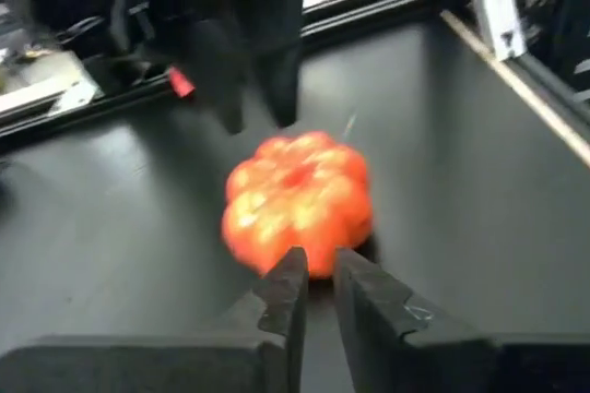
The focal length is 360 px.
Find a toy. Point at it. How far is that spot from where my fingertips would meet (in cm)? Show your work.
Where the fingertips would meet: pixel (321, 261), depth ~ 11.0 cm
Toy: pixel (298, 204), depth ~ 16.0 cm
Ahead = object depth - fingertip depth = 16.0 - 11.0 = 5.0 cm
Right of the fingertips ~ -0.5 cm
Down from the fingertips ~ -1.7 cm
Distance = sqrt(ahead**2 + right**2 + down**2) = sqrt(5.0**2 + (-0.5)**2 + (-1.7)**2) = 5.3 cm
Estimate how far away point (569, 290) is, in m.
0.155
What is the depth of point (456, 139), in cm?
23.0
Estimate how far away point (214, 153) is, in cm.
29.2
